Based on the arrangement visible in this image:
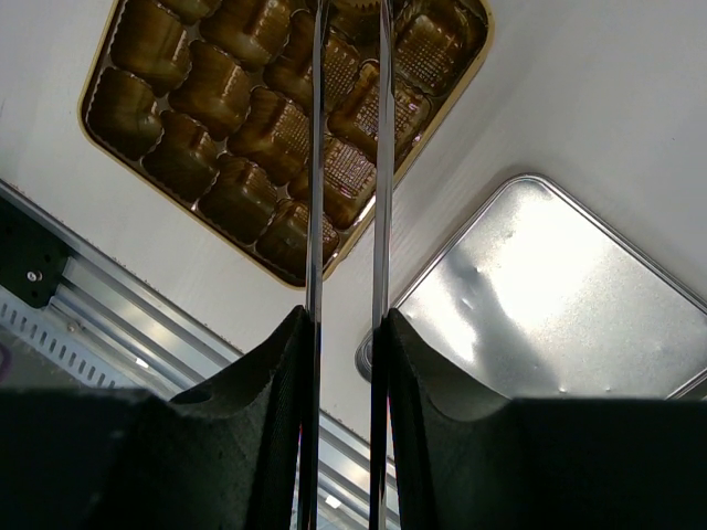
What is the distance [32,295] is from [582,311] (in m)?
0.435

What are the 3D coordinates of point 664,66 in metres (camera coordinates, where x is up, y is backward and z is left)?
(0.106, -0.230, -0.166)

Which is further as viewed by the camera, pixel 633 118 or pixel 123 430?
pixel 633 118

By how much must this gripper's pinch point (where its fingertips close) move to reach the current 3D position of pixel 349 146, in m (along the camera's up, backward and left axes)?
(0.089, -0.109, 0.001)

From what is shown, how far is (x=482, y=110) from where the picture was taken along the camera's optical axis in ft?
0.842

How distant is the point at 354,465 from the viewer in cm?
35.5

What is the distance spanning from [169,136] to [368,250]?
0.144m

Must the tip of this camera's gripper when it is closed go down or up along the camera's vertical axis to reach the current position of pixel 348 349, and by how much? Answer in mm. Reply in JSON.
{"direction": "down", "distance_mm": 46}

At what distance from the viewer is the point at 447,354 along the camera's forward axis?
307 mm

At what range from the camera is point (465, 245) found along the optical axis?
28.2 cm

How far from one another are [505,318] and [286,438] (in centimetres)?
23.5

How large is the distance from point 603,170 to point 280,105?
0.196 m

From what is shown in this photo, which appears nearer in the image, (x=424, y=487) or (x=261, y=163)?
(x=424, y=487)

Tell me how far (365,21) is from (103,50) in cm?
14.9

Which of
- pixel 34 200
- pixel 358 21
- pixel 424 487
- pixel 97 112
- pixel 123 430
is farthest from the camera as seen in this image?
pixel 34 200

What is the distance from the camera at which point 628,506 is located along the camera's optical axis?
0.029 metres

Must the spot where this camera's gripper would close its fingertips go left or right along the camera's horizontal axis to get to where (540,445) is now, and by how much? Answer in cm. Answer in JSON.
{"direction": "right", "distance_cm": 1.7}

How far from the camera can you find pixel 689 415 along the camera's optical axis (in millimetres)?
33

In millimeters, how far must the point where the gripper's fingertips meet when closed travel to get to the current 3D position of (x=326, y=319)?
175

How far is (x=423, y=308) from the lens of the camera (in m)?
0.301

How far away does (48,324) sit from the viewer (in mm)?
384

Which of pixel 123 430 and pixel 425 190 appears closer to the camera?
pixel 123 430

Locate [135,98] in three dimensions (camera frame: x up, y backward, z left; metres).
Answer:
(0.107, -0.278, 0.142)

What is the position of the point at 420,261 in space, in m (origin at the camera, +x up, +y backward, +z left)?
(0.002, -0.293, -0.044)

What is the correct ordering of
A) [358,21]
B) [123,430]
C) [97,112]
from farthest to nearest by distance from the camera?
[97,112], [358,21], [123,430]

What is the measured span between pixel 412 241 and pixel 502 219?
0.058 metres

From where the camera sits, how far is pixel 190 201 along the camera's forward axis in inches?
10.16
